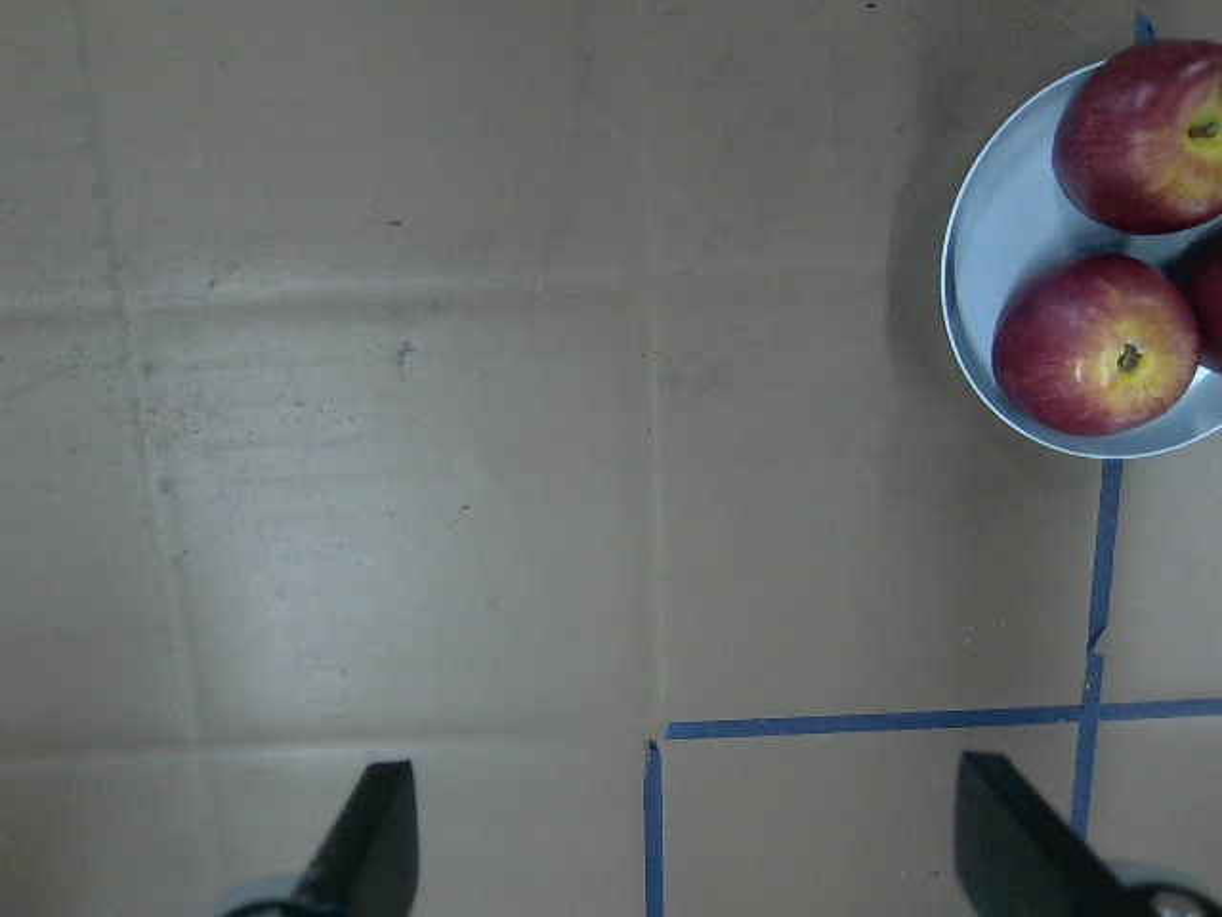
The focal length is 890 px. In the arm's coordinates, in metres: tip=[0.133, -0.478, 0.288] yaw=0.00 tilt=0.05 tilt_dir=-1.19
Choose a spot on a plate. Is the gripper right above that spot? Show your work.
Plate: pixel (1016, 228)
Where the gripper would land: (632, 490)
Error right in the picture ≈ 0.183 m
Error up in the picture ≈ 0.123 m
Picture right, in the arm's axes = (cos(yaw), sin(yaw)) = (cos(0.00), sin(0.00)) = (1.000, 0.000)
Picture up, in the arm's axes = (-sin(yaw), cos(yaw)) = (0.000, 1.000)
Move = error right × picture right + error up × picture up = 0.183 × (1.000, 0.000) + 0.123 × (0.000, 1.000) = (0.183, 0.123) m
Target = tip + move = (0.133, -0.478) + (0.183, 0.123) = (0.316, -0.355) m
Distance to move = √(0.183² + 0.123²) = 0.220 m
Lined up (within 0.02 m)? 0.220 ≥ 0.02, so no
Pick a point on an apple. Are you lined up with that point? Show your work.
Apple: pixel (1096, 344)
Where the gripper would land: (632, 490)
Error right in the picture ≈ 0.191 m
Error up in the picture ≈ 0.070 m
Picture right, in the arm's axes = (cos(yaw), sin(yaw)) = (cos(0.00), sin(0.00)) = (1.000, 0.000)
Picture up, in the arm's axes = (-sin(yaw), cos(yaw)) = (0.000, 1.000)
Move = error right × picture right + error up × picture up = 0.191 × (1.000, 0.000) + 0.070 × (0.000, 1.000) = (0.191, 0.070) m
Target = tip + move = (0.133, -0.478) + (0.191, 0.070) = (0.324, -0.408) m
Distance to move = √(0.191² + 0.070²) = 0.203 m
Lined up (within 0.02 m)? 0.203 ≥ 0.02, so no
